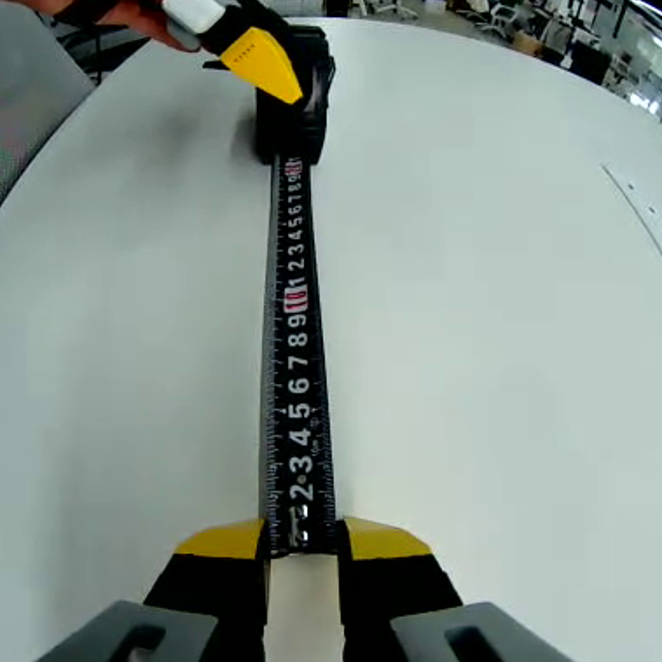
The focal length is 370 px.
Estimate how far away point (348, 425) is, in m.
0.15
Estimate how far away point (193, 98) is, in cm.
28.2
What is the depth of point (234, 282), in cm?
17.9
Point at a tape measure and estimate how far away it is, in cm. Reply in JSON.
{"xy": [299, 493], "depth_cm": 11.4}
